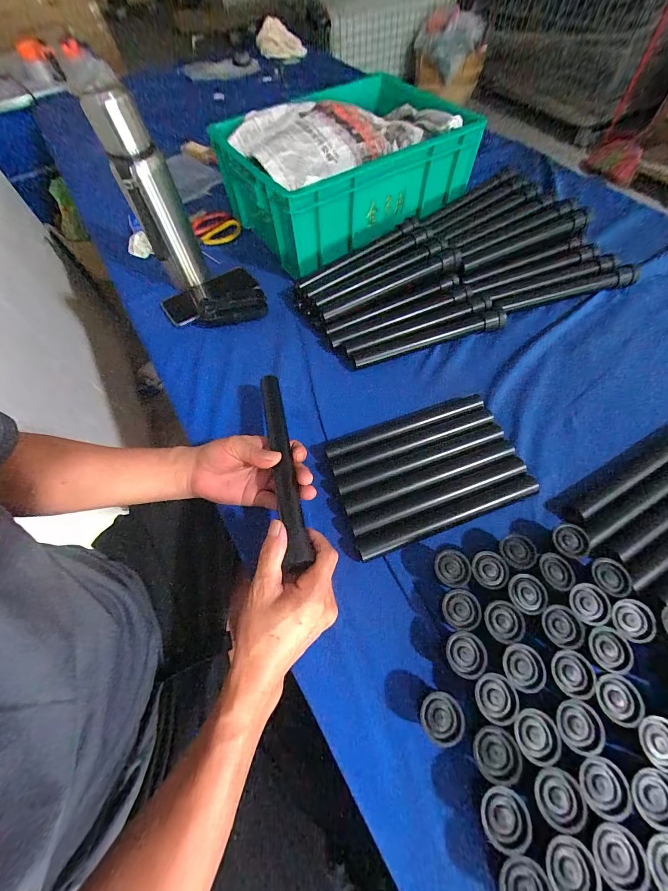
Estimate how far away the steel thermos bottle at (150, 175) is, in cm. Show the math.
Edge pixels: (99, 89), (198, 287)
True size: about 34.4 cm
Size in the image = sqrt((198 - 99)^2 + (287 - 89)^2) = 221 px
Focal length: about 320 px
Depth = focal length * true size / size in the image = 320 * 34.4 / 221 = 49.8 cm
